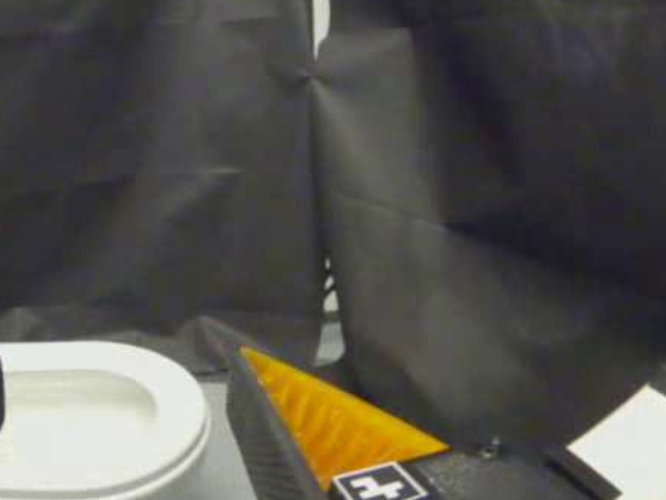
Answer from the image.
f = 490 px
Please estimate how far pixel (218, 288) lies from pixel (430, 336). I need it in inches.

It's about 23.0 inches.

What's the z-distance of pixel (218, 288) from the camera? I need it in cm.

I'd say 121.6 centimetres.

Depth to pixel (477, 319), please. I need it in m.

0.800 metres.

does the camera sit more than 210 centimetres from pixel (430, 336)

No

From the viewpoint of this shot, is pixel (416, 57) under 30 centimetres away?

No

